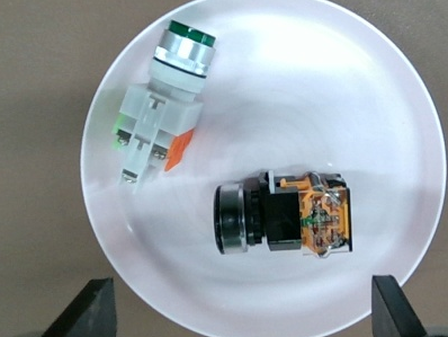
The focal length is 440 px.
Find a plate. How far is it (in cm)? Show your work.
Position in the image: (358, 95)
Edge pixels: (129, 287), (396, 46)
Span in pixels = √((396 - 129)² + (287 - 46)²) = 360 px
Actual span ≈ 18.5 cm
Distance from the camera = focal length × actual span / span in pixels = 440 × 18.5 / 360 = 22.6 cm
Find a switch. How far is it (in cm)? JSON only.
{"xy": [280, 215], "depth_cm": 21.1}
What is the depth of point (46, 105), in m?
0.238
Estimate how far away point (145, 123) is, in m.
0.200
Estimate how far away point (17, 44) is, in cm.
23.3
